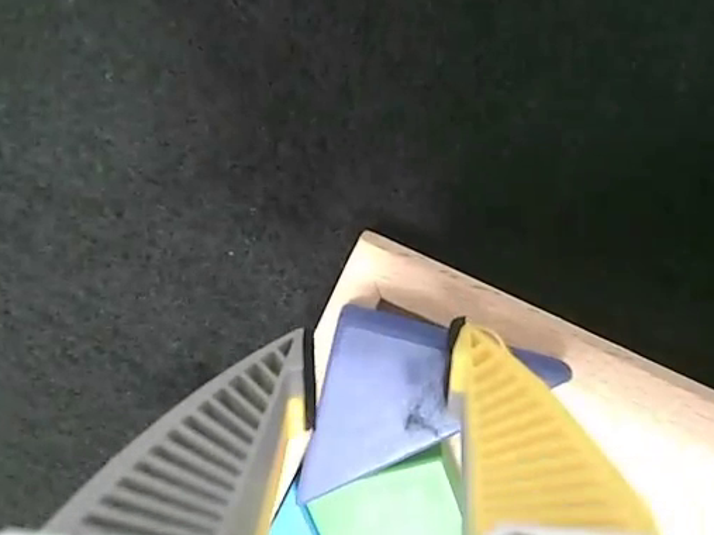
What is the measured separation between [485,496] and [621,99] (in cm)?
7.0

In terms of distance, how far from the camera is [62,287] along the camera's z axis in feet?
0.433

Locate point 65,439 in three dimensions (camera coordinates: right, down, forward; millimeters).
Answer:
(-66, 39, 146)

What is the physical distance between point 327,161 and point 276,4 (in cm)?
2.8

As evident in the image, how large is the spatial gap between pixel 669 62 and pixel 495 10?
0.101 feet

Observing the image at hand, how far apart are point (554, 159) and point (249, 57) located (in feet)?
0.188

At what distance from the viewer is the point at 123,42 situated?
0.113 meters

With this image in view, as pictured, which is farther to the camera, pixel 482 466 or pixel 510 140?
pixel 510 140

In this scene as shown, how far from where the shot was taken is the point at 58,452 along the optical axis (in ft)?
0.482

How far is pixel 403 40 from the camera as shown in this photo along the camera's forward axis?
11.0 cm

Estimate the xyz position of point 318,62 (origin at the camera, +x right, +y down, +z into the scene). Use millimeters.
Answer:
(-7, -36, 112)

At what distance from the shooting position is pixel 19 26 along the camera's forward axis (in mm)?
114

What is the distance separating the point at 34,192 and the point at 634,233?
115 mm

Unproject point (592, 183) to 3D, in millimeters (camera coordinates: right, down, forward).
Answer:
(43, -15, 117)

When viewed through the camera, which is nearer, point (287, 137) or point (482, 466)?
point (482, 466)

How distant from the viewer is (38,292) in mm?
133

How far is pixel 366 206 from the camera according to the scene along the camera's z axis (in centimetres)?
12.1

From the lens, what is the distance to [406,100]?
11.4 centimetres

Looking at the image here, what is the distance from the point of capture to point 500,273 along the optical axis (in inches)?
4.88

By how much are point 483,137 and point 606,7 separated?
0.028 metres
